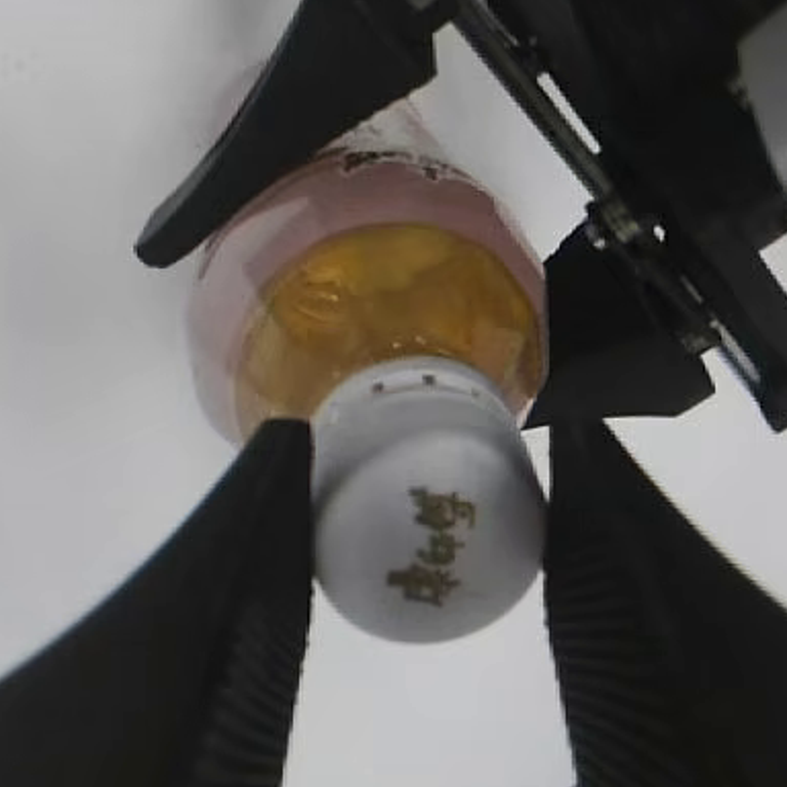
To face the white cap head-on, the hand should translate 0.1 centimetres to the left and 0.9 centimetres up.
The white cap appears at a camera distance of 10.9 centimetres.
